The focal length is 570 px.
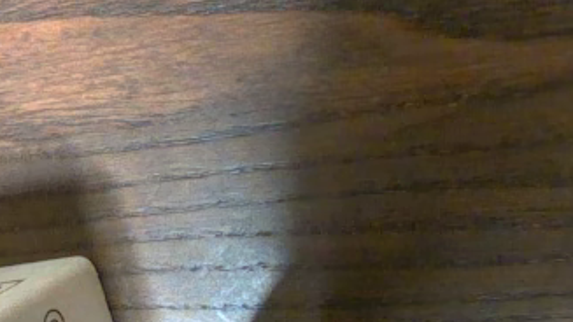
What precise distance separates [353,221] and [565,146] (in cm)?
3.1

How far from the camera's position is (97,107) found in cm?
9.6

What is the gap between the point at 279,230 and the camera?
9.1cm

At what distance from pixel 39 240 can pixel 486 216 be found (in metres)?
0.079

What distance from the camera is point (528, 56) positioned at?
3.04 inches

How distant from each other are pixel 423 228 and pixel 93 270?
58 mm

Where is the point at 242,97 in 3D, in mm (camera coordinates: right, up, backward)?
(-7, 10, -89)

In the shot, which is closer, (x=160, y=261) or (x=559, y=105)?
(x=559, y=105)

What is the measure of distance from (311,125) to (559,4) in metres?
0.036

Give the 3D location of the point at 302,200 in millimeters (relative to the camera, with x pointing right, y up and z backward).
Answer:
(2, -6, -89)

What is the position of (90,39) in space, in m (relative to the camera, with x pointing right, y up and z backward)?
(-0.032, 0.020, -0.094)

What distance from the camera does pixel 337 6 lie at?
82 millimetres

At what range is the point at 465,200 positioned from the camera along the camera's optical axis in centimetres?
8.3

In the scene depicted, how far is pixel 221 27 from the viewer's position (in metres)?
0.088

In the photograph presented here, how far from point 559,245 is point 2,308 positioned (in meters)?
0.081

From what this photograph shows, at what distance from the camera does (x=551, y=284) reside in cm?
8.1

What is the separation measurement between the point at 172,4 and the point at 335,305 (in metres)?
0.054

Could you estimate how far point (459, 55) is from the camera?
0.260ft

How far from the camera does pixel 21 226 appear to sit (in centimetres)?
10.5
